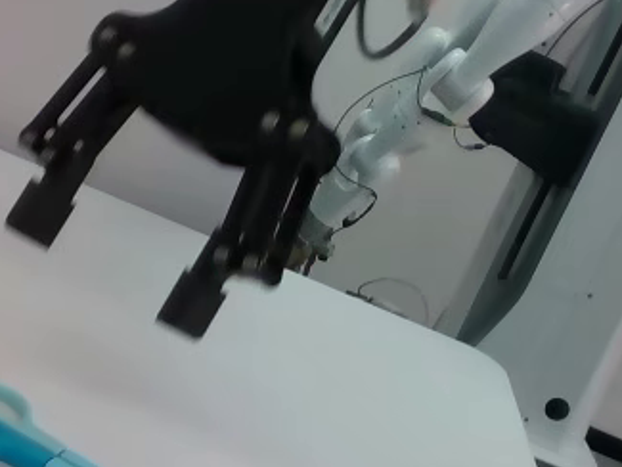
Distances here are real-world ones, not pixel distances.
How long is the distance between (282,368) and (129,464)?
16.3 cm

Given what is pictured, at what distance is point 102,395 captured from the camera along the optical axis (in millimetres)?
503

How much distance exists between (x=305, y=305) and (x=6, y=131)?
0.815 ft

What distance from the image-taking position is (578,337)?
2.073 m

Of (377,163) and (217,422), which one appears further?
(377,163)

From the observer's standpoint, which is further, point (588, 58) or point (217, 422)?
point (588, 58)

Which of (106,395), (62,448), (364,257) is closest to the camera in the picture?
(62,448)

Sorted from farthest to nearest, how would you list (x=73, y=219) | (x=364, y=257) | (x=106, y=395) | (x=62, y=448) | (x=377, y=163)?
(x=364, y=257) → (x=377, y=163) → (x=73, y=219) → (x=106, y=395) → (x=62, y=448)

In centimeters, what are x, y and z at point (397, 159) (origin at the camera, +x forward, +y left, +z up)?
(194.1, -14.4, 12.3)

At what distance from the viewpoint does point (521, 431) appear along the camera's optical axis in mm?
667

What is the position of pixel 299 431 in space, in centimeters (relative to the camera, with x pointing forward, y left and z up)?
(54.9, 0.5, -9.3)

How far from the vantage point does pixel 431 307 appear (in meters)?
2.619

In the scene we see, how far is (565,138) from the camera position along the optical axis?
1973mm

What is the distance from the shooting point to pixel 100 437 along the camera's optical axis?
46.9cm

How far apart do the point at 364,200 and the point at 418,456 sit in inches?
55.92

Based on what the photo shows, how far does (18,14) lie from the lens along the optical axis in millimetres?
779

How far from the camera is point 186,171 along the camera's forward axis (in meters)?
0.820

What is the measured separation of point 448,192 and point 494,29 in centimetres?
75.4

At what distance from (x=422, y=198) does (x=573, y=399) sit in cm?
62.5

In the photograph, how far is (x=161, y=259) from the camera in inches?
27.27

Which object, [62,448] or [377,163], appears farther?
[377,163]

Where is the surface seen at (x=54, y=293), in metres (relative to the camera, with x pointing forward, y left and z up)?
(0.582, 0.128, -0.030)

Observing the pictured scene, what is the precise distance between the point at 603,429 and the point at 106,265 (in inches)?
95.03
